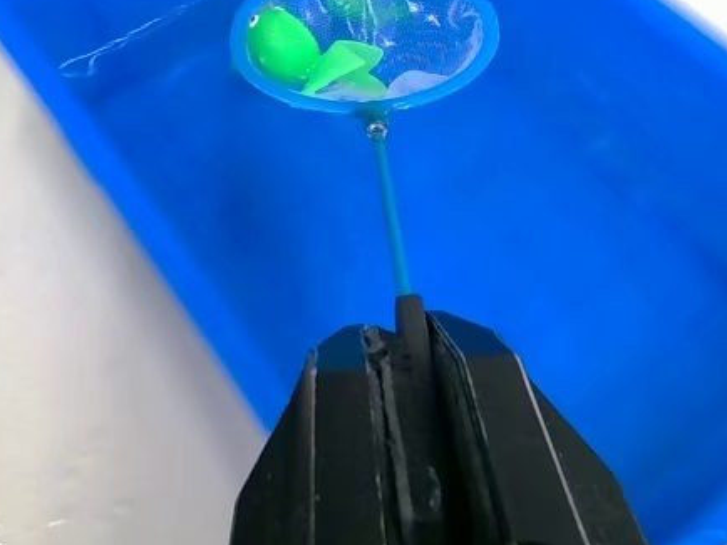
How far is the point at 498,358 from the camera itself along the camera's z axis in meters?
0.072

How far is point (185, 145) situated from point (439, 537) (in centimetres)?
23.2

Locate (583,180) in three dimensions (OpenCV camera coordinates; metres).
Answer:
(0.083, -0.035, 0.250)

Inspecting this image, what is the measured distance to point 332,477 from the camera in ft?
0.197

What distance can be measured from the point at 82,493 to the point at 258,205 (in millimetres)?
119

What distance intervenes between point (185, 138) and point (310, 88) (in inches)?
4.31

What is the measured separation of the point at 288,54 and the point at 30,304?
13.9 centimetres

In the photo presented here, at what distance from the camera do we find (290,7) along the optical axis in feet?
0.648

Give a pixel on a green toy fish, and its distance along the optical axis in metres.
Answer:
[297,49], 0.189 metres

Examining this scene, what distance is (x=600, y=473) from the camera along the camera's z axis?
0.062 meters

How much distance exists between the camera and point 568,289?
23.3 centimetres

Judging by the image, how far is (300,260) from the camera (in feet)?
0.794

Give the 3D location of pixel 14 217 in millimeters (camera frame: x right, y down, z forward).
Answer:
(-140, -22, 261)

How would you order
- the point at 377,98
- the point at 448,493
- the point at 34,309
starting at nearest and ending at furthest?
the point at 448,493 → the point at 377,98 → the point at 34,309

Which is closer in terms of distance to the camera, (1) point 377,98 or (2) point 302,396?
(2) point 302,396

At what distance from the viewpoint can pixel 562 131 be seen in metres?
0.256

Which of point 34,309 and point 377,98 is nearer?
point 377,98

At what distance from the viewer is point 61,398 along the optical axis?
0.229 m
